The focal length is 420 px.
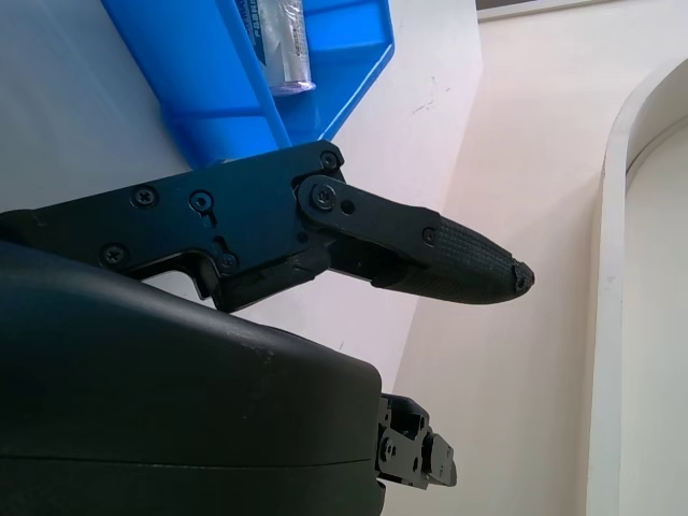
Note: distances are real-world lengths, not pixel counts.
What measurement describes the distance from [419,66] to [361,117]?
0.163 metres

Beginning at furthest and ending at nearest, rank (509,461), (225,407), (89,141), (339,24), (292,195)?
(509,461) → (339,24) → (89,141) → (292,195) → (225,407)

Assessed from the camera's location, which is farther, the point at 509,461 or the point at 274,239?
the point at 509,461

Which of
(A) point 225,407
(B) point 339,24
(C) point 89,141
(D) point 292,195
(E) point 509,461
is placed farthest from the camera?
(E) point 509,461

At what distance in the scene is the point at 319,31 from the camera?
0.979ft

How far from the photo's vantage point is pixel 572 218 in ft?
1.918

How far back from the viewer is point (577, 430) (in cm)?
46.7

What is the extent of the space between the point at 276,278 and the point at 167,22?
0.145m

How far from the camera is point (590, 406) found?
39.3 cm

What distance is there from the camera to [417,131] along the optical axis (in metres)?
0.523

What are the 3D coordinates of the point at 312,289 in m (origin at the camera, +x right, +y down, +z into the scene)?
(-0.034, 0.025, 0.350)

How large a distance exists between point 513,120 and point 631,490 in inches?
21.08

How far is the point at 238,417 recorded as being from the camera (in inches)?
2.51

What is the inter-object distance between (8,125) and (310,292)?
0.736ft

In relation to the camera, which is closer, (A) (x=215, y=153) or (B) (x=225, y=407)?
(B) (x=225, y=407)

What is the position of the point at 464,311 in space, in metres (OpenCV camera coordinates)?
(0.151, 0.070, 0.570)

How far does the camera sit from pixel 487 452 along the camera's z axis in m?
0.485

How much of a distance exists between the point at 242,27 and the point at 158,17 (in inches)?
1.62

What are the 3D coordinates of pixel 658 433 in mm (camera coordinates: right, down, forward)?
(333, 190, 456)

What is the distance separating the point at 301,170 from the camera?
0.088 m

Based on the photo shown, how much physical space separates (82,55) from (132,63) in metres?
0.024

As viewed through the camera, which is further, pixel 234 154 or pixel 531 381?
pixel 531 381

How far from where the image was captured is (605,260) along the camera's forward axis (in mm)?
438
